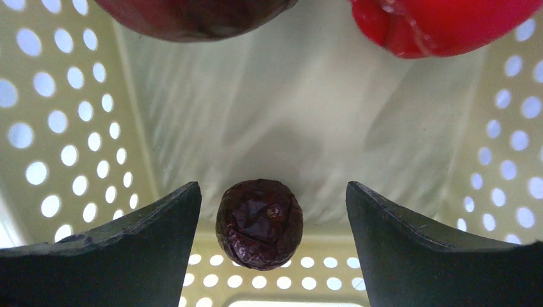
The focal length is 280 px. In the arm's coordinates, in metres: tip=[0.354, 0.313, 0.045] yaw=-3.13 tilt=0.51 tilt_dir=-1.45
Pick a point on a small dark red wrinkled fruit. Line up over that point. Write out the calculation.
Small dark red wrinkled fruit: pixel (259, 224)
Where the gripper would land: (275, 168)
Error right in the image ~ -0.006 m
Error up in the image ~ -0.016 m
Image right, in the arm's axes = (cos(yaw), sin(yaw)) = (cos(-3.13), sin(-3.13)) = (-1.000, -0.012)
Image up, in the arm's axes = (-sin(yaw), cos(yaw)) = (0.012, -1.000)
Move = error right * image right + error up * image up = -0.006 * (-1.000, -0.012) + (-0.016) * (0.012, -1.000) = (0.006, 0.016) m
New position = tip + move = (0.354, 0.313) + (0.006, 0.016) = (0.360, 0.329) m
Distance to move = sqrt(0.006**2 + 0.016**2) = 0.017 m
Lined up to begin with (within 0.02 m)? 0.017 < 0.02, so yes
